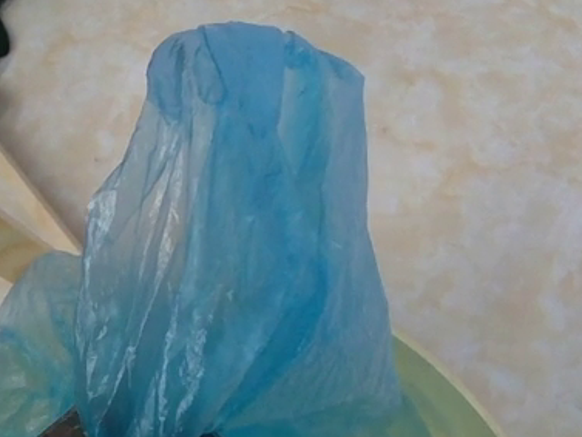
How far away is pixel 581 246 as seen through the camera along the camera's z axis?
490mm

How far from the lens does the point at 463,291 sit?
19.03 inches

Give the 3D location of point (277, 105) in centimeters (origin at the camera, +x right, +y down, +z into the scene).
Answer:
(-0.3, -1.9, 11.7)

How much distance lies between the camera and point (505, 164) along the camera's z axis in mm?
514

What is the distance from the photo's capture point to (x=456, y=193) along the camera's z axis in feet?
1.67

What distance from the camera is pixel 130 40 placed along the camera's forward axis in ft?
1.89

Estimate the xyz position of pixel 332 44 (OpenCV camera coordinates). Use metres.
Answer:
(0.030, -0.138, 0.559)

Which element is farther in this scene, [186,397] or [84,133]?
[84,133]

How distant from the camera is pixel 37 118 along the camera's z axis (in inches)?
21.95

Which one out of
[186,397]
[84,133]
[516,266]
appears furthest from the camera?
[84,133]

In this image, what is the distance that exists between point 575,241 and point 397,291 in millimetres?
119

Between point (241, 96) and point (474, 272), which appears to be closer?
point (241, 96)

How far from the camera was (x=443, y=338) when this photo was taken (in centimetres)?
47.3

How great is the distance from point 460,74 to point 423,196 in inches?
3.99

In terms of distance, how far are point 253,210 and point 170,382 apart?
32 millimetres

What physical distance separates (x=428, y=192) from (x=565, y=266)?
100 mm

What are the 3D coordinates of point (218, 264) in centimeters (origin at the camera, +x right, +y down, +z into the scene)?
(-1.2, 0.7, 10.6)

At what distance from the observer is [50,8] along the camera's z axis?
0.60 metres

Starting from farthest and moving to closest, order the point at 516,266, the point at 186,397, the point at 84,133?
the point at 84,133
the point at 516,266
the point at 186,397

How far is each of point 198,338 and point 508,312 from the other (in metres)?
0.41

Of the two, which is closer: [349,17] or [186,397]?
[186,397]

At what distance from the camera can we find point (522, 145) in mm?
518
